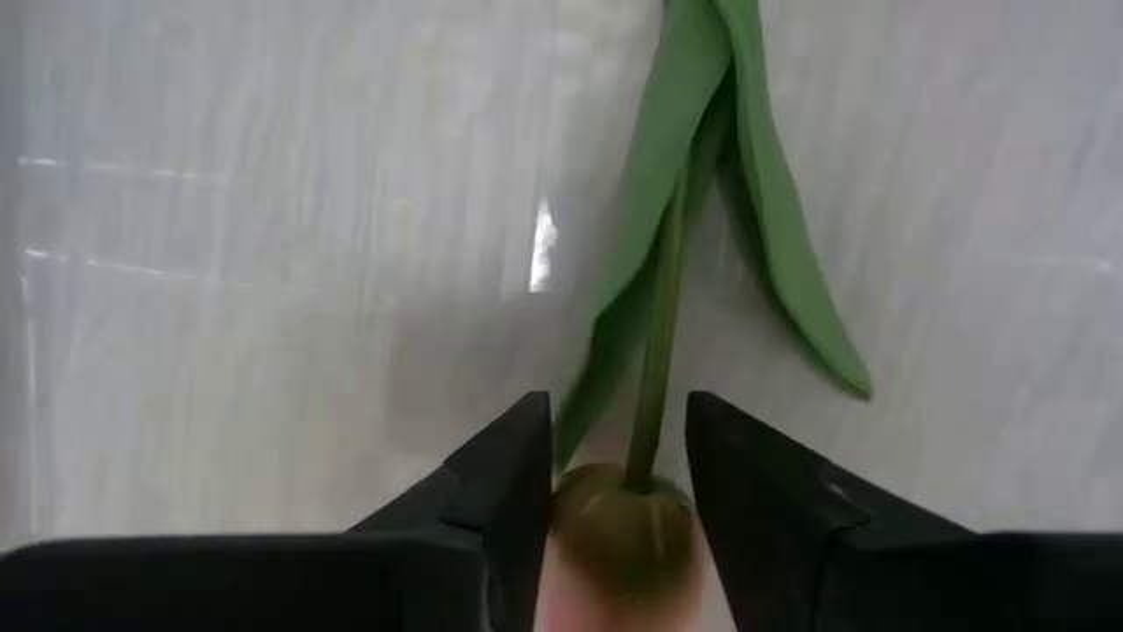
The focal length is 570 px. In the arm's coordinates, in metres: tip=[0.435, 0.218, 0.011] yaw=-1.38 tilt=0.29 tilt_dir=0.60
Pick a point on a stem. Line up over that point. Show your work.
Stem: at (658, 334)
Going straight down, the gripper lands at: (620, 413)
Error right in the picture ≈ 0.007 m
Error up in the picture ≈ 0.017 m
Picture right, in the arm's axes = (cos(yaw), sin(yaw)) = (cos(-1.38), sin(-1.38)) = (0.190, -0.982)
Picture up, in the arm's axes = (-sin(yaw), cos(yaw)) = (0.982, 0.190)
Move = error right × picture right + error up × picture up = 0.007 × (0.190, -0.982) + 0.017 × (0.982, 0.190) = (0.018, -0.004) m
Goal = tip + move = (0.435, 0.218) + (0.018, -0.004) = (0.453, 0.214) m
Distance to move = √(0.018² + (-0.004)²) = 0.018 m
Already lined up (within 0.02 m)? 0.018 < 0.02, so yes
